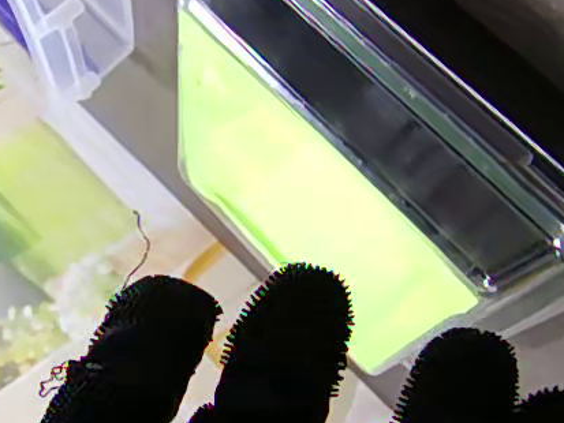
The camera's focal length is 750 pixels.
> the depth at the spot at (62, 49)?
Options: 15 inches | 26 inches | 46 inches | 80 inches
15 inches
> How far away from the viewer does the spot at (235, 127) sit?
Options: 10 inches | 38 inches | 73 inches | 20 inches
10 inches
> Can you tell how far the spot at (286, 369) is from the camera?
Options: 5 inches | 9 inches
5 inches
